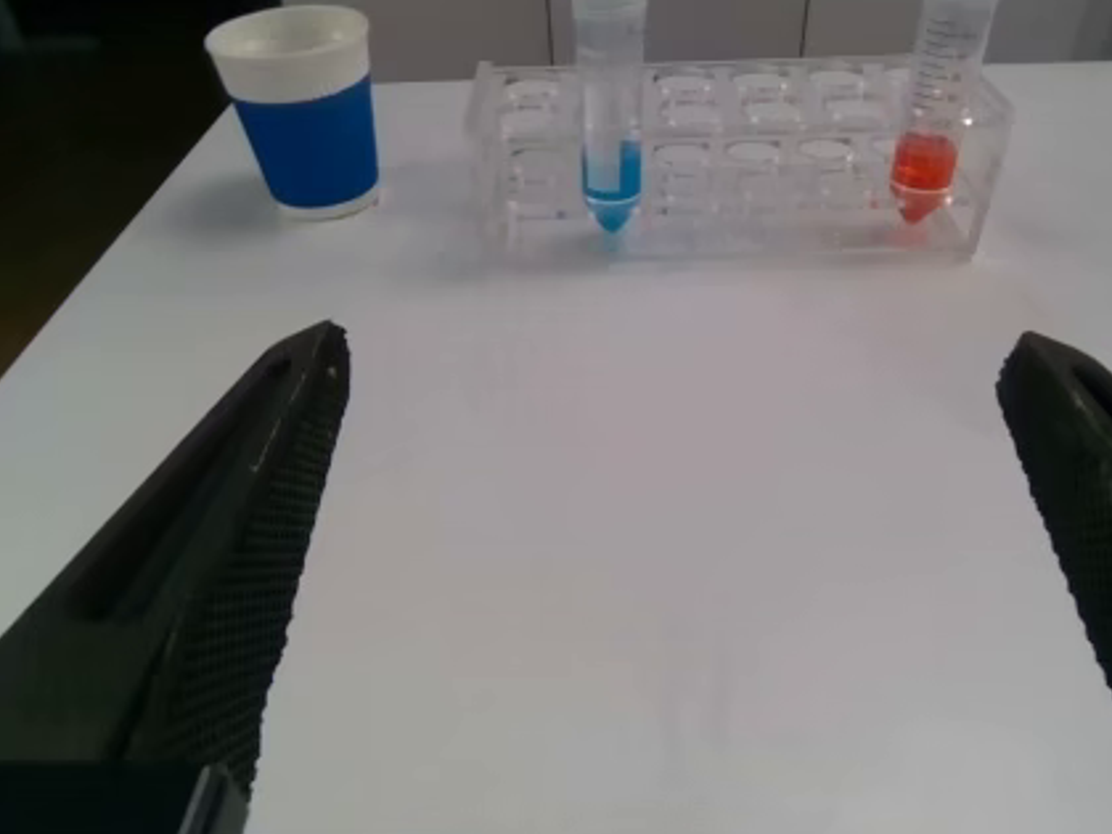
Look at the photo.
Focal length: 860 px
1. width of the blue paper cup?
6 cm
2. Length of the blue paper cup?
11 cm
